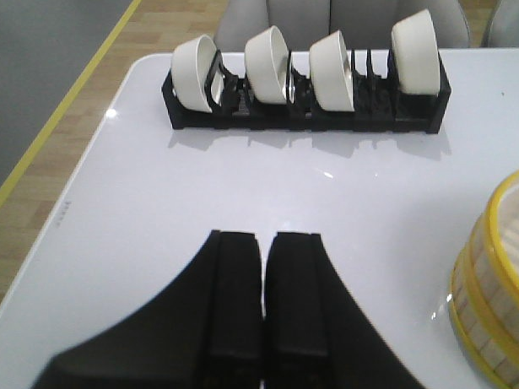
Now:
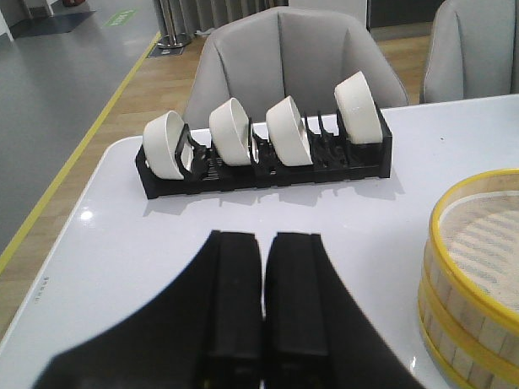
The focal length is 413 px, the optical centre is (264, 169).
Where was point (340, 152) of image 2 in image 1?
[386, 98]
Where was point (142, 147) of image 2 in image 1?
[169, 73]
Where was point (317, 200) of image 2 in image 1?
[353, 151]
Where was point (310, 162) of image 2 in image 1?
[352, 109]
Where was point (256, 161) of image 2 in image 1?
[292, 101]
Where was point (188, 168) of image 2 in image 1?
[217, 100]
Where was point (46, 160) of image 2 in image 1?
[71, 56]
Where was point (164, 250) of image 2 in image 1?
[189, 187]
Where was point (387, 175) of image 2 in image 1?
[436, 132]
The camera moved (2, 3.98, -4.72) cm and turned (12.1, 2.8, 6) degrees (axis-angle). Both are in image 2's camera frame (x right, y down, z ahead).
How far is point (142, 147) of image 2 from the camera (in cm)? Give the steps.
Same point in image 1: (169, 73)
Lens distortion: small
Without the rotation = (169, 73) rotated by (-12.1, -2.8, -6) degrees = (145, 172)
Parallax in y = 172 - 147 = 25 px
Pixels from centre = 172 - 169 = 3 px
Depth = (focal length * move down - pixels from centre * move ahead) / parallax = (413 * 3.98 - 3 * (-4.72)) / 25 = (1643.74 - (-14.16)) / 25 = 1657.9 / 25 = 66.3 cm
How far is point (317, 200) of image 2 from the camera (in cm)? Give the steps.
Same point in image 1: (353, 151)
Lens distortion: small
Without the rotation = (353, 151) rotated by (-12.1, -2.8, -6) degrees = (335, 230)
Parallax in y = 230 - 200 = 30 px
Pixels from centre = 230 - 169 = 61 px
Depth = (focal length * move down - pixels from centre * move ahead) / parallax = (413 * 3.98 - 61 * (-4.72)) / 30 = (1643.74 - (-287.92)) / 30 = 1931.66 / 30 = 64.4 cm
